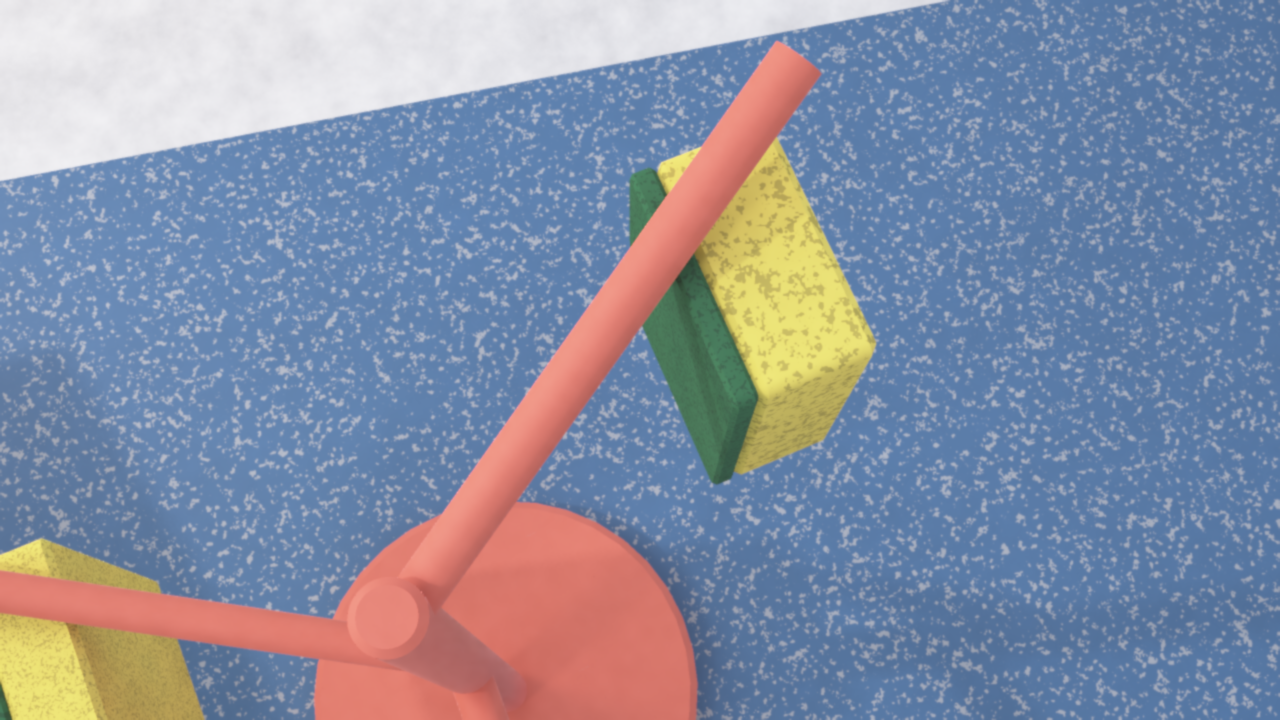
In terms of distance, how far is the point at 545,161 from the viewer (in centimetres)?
67.6

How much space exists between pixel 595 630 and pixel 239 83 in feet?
2.921

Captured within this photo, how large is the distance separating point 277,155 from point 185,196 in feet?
0.147

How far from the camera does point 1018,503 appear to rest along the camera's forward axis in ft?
2.082

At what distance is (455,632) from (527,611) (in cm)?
25.1

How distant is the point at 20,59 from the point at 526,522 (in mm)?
958

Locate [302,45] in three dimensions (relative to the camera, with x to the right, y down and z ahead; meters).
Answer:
(-0.308, -0.287, 1.354)

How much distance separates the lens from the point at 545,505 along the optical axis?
0.622 m

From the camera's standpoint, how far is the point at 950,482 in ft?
2.090

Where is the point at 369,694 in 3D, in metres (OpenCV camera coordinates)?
(-0.109, 0.135, 0.599)

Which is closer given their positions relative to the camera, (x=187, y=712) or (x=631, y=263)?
(x=631, y=263)

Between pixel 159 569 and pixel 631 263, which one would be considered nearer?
pixel 631 263

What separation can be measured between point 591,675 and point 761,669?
0.072 m

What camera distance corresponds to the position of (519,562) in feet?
2.011

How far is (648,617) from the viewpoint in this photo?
23.91 inches

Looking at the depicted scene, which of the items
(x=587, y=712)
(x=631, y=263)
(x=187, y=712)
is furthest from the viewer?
(x=587, y=712)

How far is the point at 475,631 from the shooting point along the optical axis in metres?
0.606

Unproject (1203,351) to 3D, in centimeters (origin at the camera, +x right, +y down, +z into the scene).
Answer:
(24.8, -0.4, 65.3)

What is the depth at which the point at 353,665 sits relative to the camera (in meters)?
0.602

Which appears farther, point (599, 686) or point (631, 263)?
point (599, 686)

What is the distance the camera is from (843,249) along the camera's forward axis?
0.665 metres

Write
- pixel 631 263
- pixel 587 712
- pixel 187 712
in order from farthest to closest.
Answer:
pixel 587 712 → pixel 187 712 → pixel 631 263

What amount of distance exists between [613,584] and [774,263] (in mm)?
316
